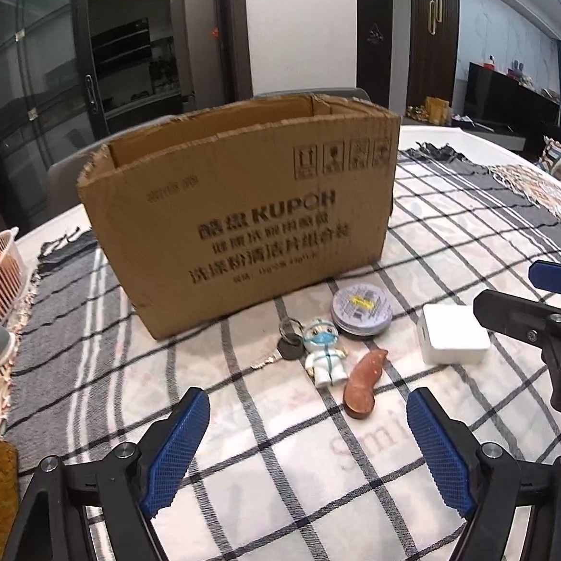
Which is physically smaller: the cardboard box at x=216, y=212, or the masked figurine keychain?
[A] the cardboard box
[B] the masked figurine keychain
[B]
As the camera sees it, how much left or right, up or down, and forward or back does the round tin at x=360, y=310 need to travel to get to the masked figurine keychain at x=320, y=335?
[A] 32 millimeters to the right, 18 millimeters down, 22 millimeters back
[B] 32 millimeters to the left, 18 millimeters down, 22 millimeters back
[B]
in the photo, does the round tin at x=360, y=310 have to go down or up to get to the cardboard box at x=216, y=212?
[A] up
[B] down
[A]
Relative position in the image: is the masked figurine keychain right or left of the cardboard box at x=216, y=212?
[A] right
[B] left
[A]
The cardboard box at x=216, y=212 remains still. In the picture, must the key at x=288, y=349 travel down or up to get to it?
[A] up
[B] down
[A]
